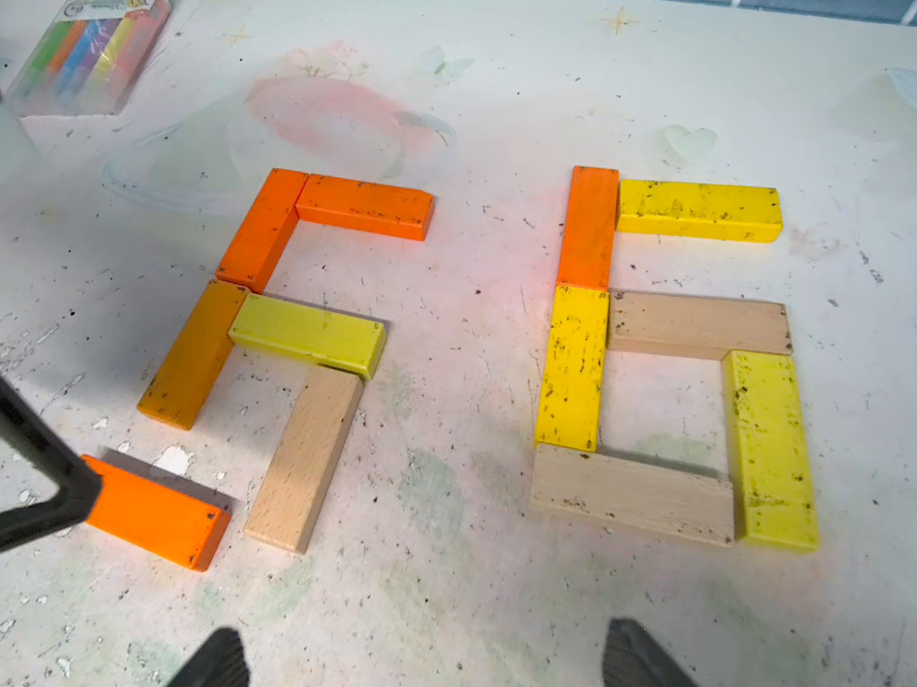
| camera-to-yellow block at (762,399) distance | 259 mm. |
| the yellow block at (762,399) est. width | 35 mm. |
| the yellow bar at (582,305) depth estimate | 294 mm. |
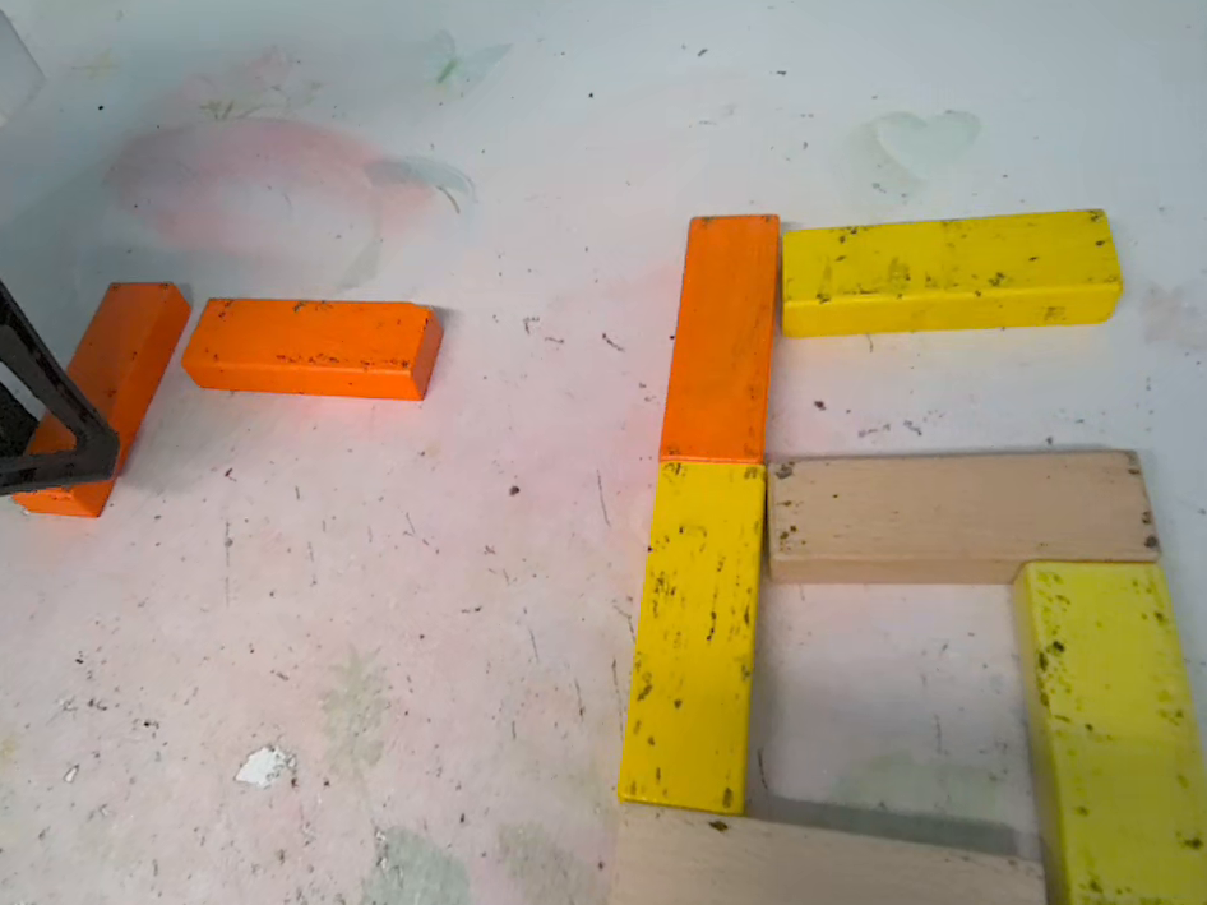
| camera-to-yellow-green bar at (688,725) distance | 210 mm. |
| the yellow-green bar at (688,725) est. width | 29 mm. |
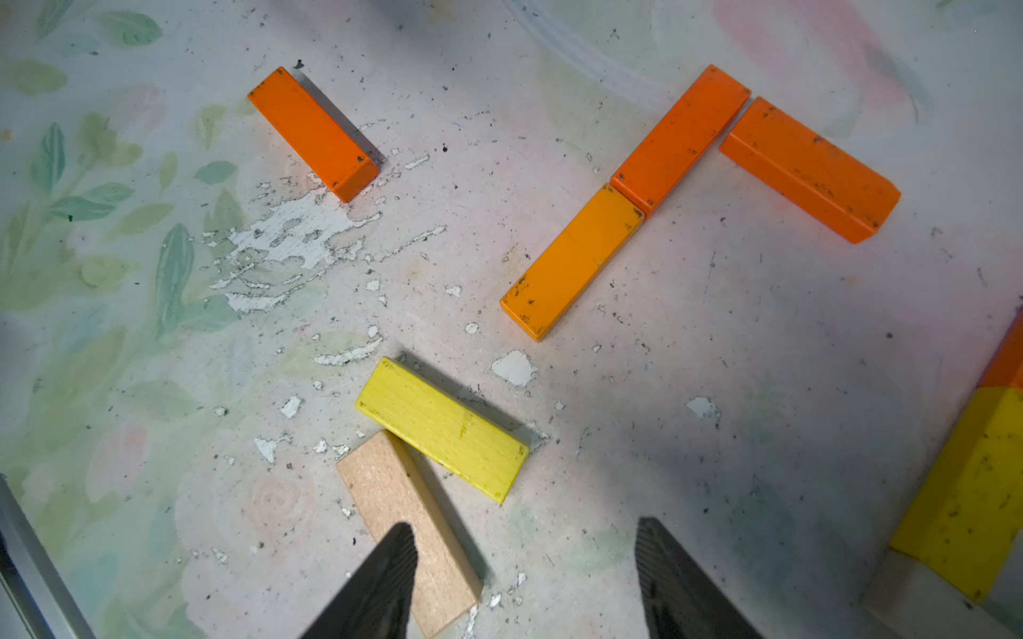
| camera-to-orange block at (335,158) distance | 213 mm. |
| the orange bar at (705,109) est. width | 29 mm. |
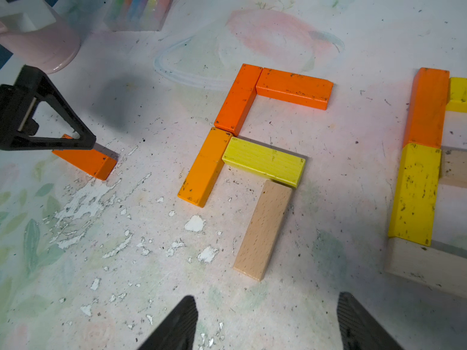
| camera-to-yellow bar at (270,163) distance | 221 mm. |
